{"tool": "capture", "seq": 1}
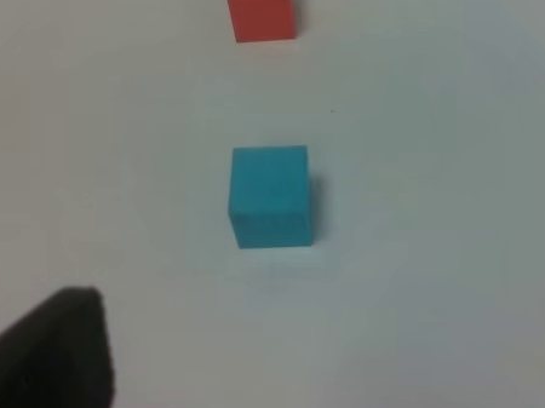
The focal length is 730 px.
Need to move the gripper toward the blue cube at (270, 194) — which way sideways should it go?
left
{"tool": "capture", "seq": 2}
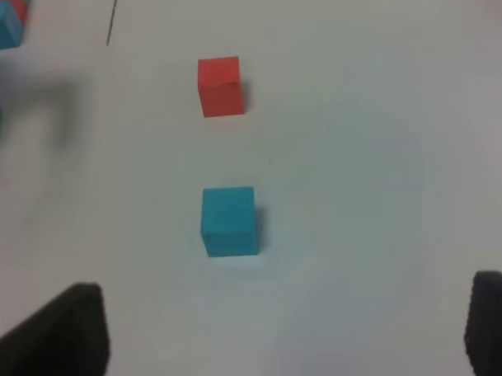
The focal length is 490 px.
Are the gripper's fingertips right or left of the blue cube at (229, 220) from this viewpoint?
right
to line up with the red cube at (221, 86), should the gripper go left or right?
left
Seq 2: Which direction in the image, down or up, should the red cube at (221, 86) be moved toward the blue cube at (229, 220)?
down
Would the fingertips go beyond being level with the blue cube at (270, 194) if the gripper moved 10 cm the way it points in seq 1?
no
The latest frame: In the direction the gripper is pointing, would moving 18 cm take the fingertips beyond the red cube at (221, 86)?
no
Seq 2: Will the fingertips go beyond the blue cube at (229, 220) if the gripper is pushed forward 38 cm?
yes
